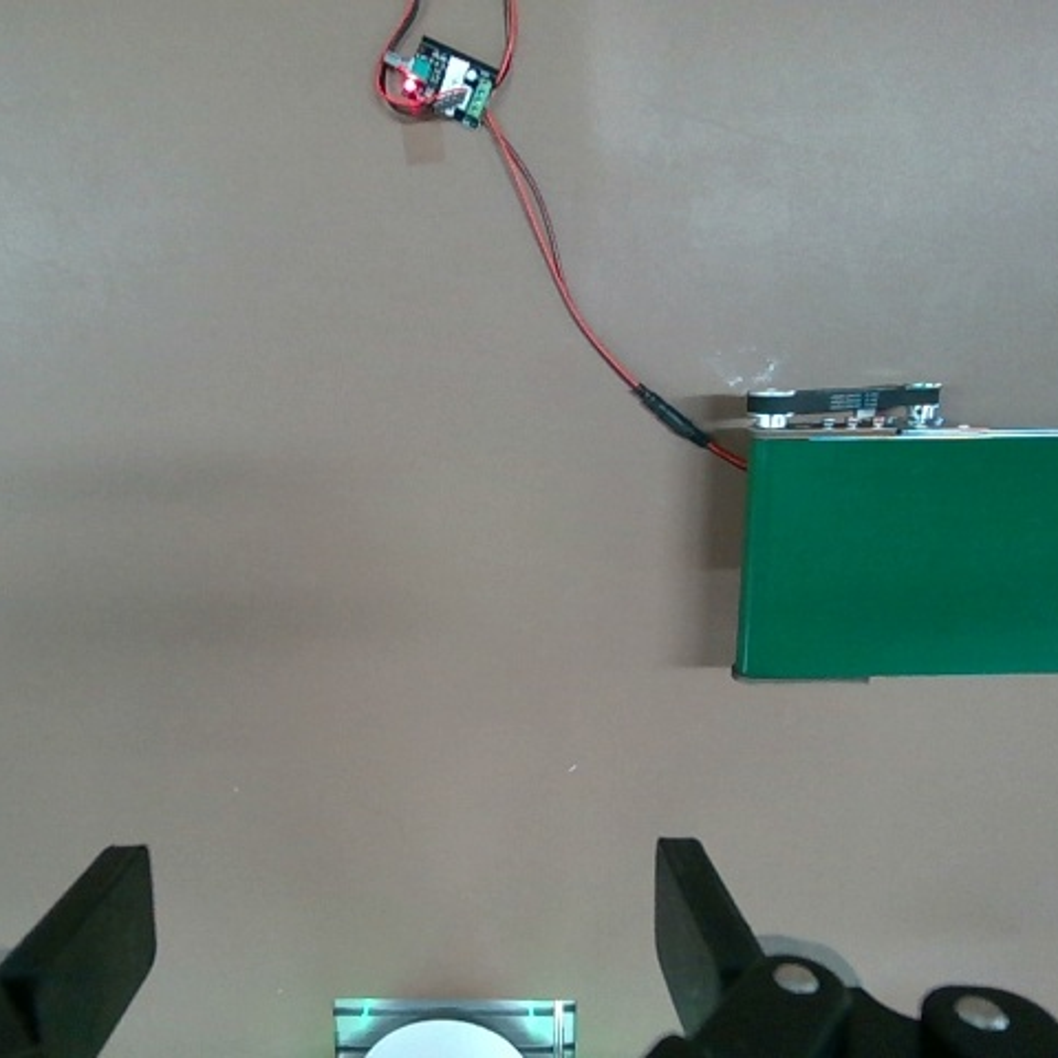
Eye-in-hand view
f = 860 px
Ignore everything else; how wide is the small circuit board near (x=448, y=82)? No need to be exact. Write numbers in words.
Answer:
three centimetres
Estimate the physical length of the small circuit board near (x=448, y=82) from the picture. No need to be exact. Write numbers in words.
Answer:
six centimetres
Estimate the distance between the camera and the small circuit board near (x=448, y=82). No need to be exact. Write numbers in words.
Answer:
fifty centimetres
